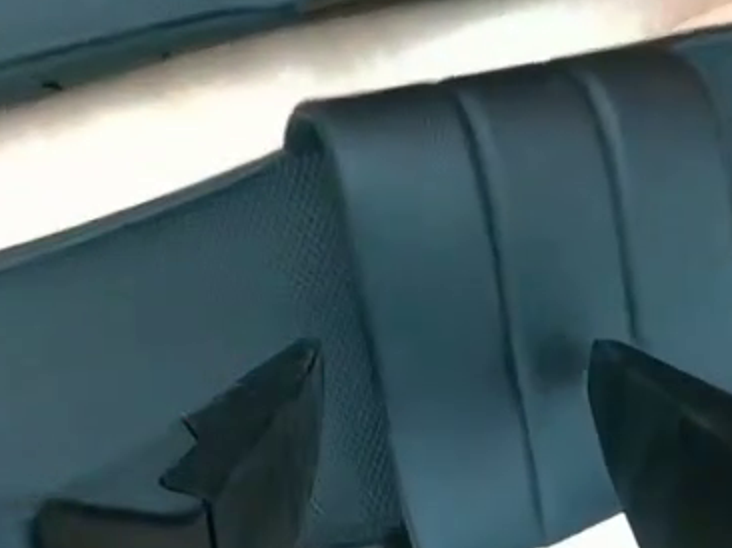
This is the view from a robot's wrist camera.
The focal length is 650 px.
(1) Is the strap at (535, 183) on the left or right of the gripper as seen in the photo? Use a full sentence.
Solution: With the gripper as reference, the strap at (535, 183) sits to the right.
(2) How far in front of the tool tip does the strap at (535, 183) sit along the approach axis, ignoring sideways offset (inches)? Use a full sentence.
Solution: Looking down the gripper's axis, the fingertips are behind the strap at (535, 183) by 0.6 inches.
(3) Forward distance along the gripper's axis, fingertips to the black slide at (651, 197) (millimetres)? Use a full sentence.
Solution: The gripper's remaining advance to be level with the black slide at (651, 197) is 20 millimetres.
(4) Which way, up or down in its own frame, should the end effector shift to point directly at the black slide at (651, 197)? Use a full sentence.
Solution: For pointing at the black slide at (651, 197), the required vertical shift in the end effector's frame is up.
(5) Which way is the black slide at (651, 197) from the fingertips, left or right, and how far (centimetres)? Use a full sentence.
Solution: Seen from the wrist camera, the black slide at (651, 197) is offset from the fingertips by 3.7 centimetres right.
